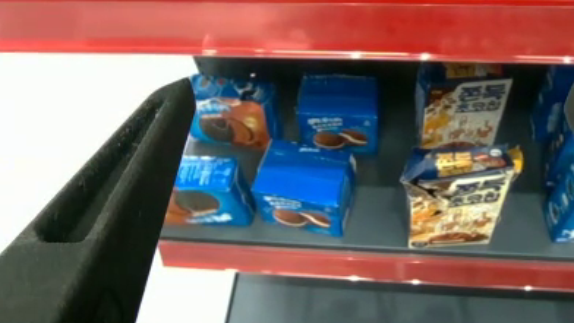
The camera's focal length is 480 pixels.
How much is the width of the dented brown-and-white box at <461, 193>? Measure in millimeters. About 107 millimeters
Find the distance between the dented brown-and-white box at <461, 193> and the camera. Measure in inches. About 19.7 inches
